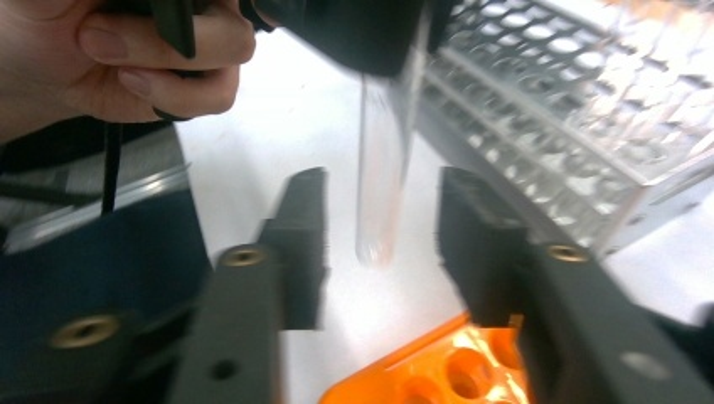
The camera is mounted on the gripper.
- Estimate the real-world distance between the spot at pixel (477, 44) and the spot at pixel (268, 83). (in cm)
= 21.9
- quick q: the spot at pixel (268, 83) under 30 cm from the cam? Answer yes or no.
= no
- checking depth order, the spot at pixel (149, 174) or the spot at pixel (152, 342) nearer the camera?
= spot at pixel (152, 342)
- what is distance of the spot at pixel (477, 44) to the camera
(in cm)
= 25.7
